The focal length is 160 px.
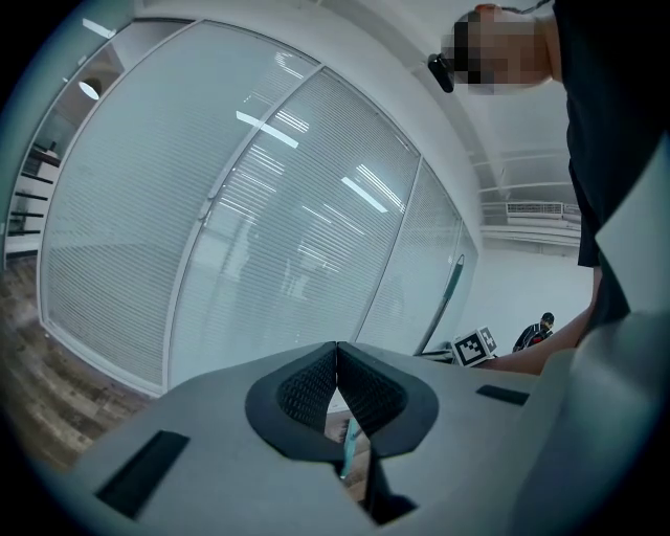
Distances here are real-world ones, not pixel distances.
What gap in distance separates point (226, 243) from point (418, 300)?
1.44 metres

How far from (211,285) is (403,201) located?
126.1 cm

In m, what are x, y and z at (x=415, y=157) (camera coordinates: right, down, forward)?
(0.657, -0.915, 1.073)

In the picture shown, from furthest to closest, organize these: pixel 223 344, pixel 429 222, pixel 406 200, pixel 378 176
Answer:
1. pixel 429 222
2. pixel 406 200
3. pixel 378 176
4. pixel 223 344

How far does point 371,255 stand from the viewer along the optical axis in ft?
3.18

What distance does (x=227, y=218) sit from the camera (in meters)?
0.58

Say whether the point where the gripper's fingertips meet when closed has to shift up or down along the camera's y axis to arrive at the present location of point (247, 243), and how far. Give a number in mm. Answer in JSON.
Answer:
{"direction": "up", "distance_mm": 161}

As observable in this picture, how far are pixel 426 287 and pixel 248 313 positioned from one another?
1402 millimetres

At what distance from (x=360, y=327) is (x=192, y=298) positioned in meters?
0.96

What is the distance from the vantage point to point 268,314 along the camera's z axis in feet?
2.37

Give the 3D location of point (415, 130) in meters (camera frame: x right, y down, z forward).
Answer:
(0.691, -1.199, 1.030)

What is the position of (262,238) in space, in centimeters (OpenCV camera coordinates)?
(-32.8, -13.4, 66.4)

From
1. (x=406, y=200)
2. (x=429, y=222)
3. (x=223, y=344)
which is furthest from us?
(x=429, y=222)

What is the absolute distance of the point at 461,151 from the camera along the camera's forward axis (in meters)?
1.50

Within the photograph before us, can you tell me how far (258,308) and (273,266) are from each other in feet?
0.70

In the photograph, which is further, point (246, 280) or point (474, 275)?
point (474, 275)

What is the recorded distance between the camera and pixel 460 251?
5.328ft

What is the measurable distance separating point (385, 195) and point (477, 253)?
85.79 inches

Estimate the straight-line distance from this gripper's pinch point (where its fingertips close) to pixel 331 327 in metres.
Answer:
0.85

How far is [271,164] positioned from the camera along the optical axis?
627 millimetres

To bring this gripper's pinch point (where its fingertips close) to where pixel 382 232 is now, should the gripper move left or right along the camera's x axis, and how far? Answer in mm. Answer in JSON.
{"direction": "right", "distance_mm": 298}

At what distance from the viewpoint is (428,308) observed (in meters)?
1.41

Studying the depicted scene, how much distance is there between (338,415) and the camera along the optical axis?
1.02m

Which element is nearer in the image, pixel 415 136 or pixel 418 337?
pixel 415 136

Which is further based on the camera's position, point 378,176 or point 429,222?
point 429,222

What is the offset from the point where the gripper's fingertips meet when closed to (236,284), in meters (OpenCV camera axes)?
(-0.448, 0.019, 0.523)

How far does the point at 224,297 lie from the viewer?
2.010 feet
